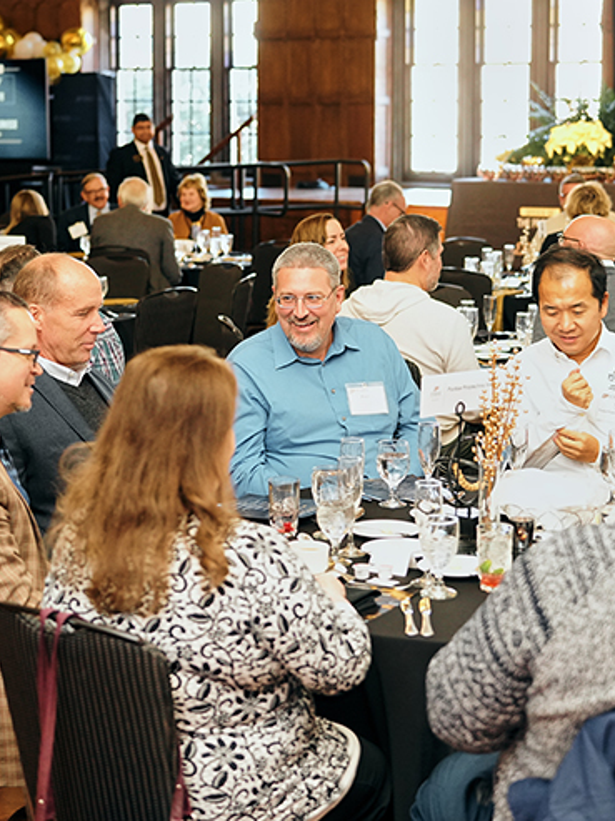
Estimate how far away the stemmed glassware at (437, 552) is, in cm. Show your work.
Edge pixels: (439, 514), (439, 600)
Physical size ≈ 17.3 cm
Apparent size = 600 − 514 = 86 px
Focal length ≈ 1290 px
Depth = focal length × physical size / apparent size = 1290 × 17.3 / 86 = 259.5 cm
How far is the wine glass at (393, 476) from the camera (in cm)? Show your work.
Edge pixels: (392, 439), (392, 508)
Physical size ≈ 17.1 cm
Apparent size = 508 − 439 = 69 px
Depth = focal length × physical size / apparent size = 1290 × 17.1 / 69 = 319.7 cm
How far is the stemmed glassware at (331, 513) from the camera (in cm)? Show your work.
Edge pixels: (328, 467), (341, 572)
Physical size ≈ 22.4 cm
Apparent size = √((341 − 328)² + (572 − 467)²) = 106 px
Depth = focal length × physical size / apparent size = 1290 × 22.4 / 106 = 272.6 cm
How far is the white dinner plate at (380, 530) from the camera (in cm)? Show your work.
Edge pixels: (352, 529), (417, 528)
Physical size ≈ 15.4 cm
Apparent size = √((417 − 352)² + (529 − 528)²) = 65 px
Depth = focal length × physical size / apparent size = 1290 × 15.4 / 65 = 305.6 cm
